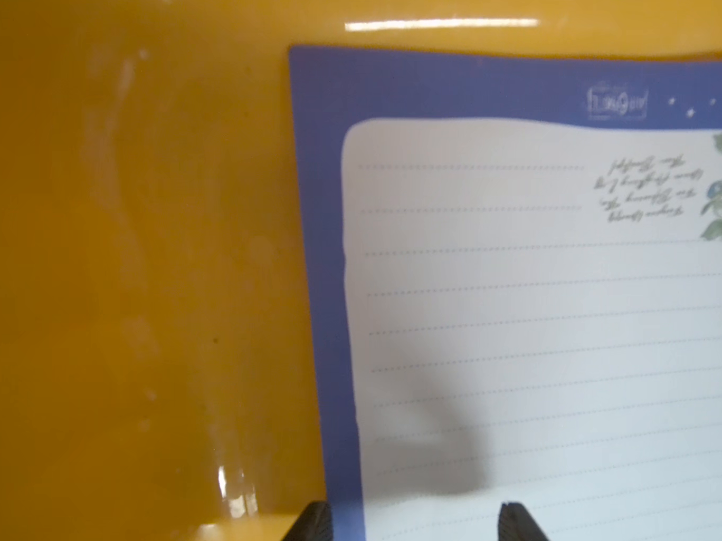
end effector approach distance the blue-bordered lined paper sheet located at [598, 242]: 2.9 cm
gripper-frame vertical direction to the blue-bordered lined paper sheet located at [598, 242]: up
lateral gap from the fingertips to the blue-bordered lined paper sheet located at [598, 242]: right: 4.9 cm
